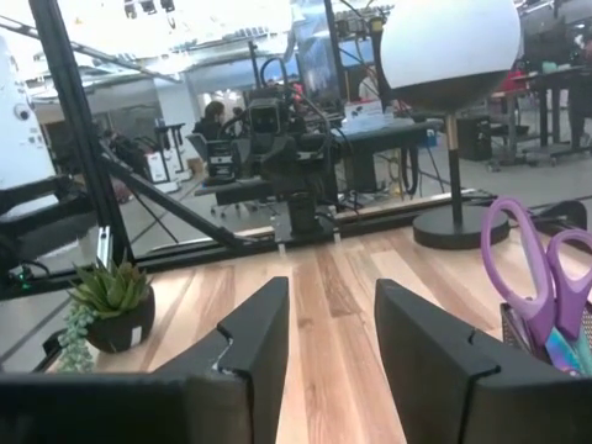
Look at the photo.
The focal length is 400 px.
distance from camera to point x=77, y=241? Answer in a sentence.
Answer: The depth is 86.8 cm.
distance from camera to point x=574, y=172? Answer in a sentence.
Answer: The depth is 358.5 cm.
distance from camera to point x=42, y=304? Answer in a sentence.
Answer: The depth is 75.2 cm.
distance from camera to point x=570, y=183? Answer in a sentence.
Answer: The depth is 331.9 cm.
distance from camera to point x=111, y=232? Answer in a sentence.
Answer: The depth is 74.5 cm.
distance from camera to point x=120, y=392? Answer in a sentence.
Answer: The depth is 3.5 cm.
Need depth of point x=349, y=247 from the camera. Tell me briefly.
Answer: 72.3 cm.
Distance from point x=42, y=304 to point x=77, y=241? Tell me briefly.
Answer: roughly 16.2 cm
